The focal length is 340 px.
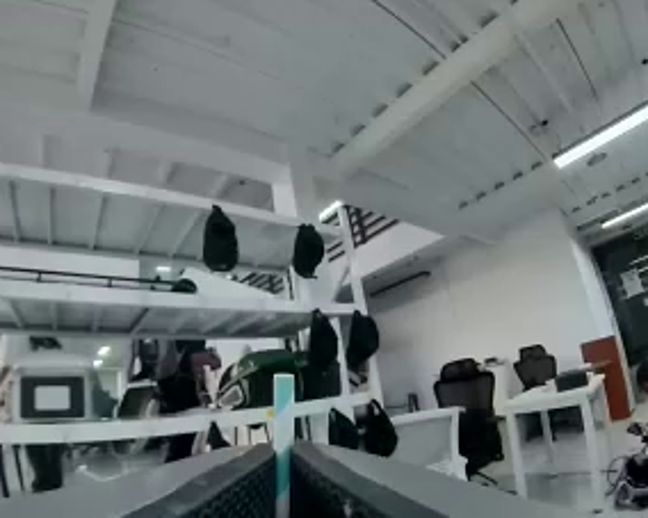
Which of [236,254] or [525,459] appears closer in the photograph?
[236,254]

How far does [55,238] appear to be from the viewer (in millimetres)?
1362

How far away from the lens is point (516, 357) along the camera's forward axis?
14.567 ft

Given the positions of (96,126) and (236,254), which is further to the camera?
(96,126)

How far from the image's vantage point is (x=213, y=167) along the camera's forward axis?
233.2cm

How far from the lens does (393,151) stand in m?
3.022

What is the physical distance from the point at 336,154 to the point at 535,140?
199.0 centimetres

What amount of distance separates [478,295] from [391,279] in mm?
1468

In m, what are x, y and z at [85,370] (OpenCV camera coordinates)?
(-0.821, 0.387, 0.987)

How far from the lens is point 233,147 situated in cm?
227.4

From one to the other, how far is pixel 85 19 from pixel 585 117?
12.967 ft

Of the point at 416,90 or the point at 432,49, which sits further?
the point at 416,90

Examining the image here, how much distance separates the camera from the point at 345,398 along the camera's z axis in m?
1.432

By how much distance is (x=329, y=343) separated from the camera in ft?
4.572

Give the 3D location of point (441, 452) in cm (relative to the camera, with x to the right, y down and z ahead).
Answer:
(62.9, 99.1, 161.3)

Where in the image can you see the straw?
(281,409)

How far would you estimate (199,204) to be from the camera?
4.387 ft

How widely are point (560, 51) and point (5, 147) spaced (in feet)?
13.545
